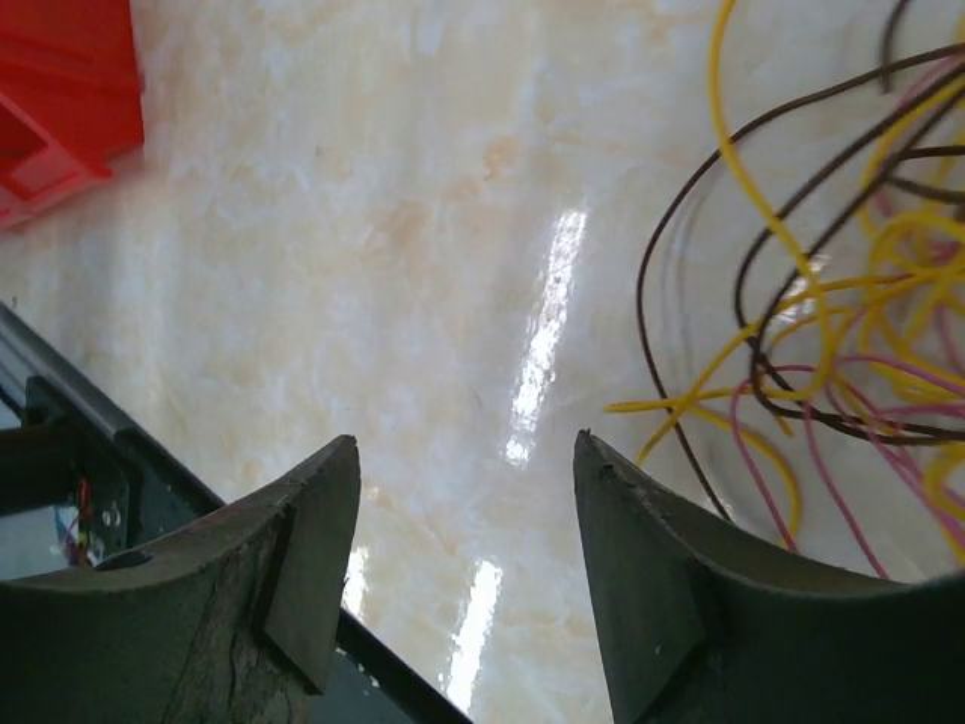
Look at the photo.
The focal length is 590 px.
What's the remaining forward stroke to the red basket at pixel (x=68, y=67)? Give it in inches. About 9.4 in
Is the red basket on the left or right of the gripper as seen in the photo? Left
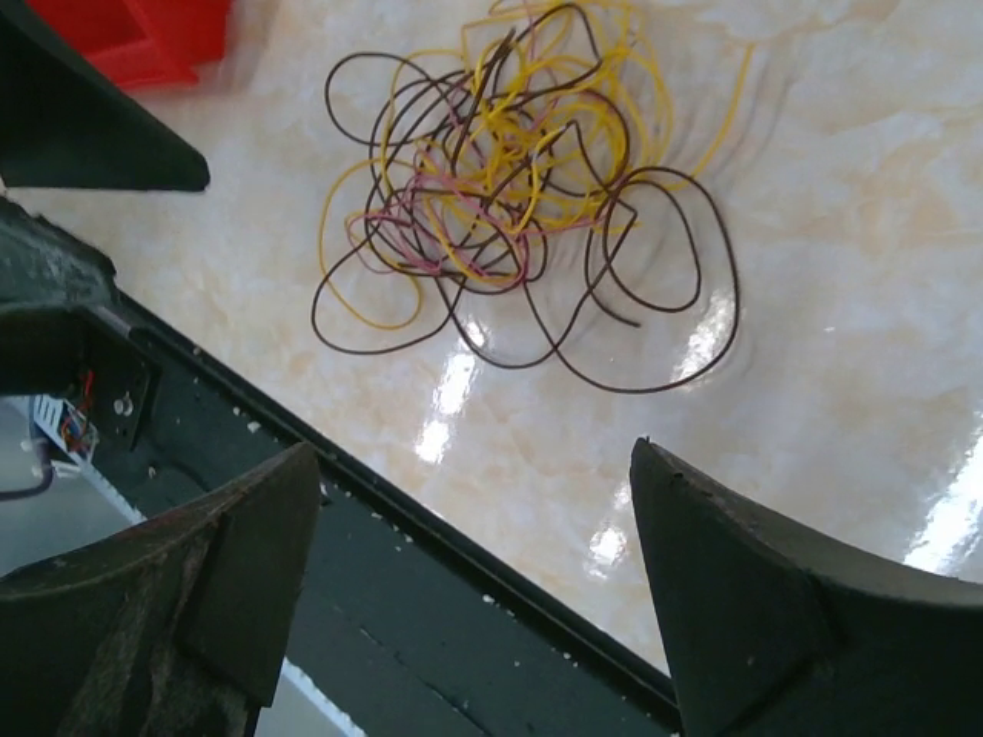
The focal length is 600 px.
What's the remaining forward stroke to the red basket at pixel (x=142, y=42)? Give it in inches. About 11.6 in
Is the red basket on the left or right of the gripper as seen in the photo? Left
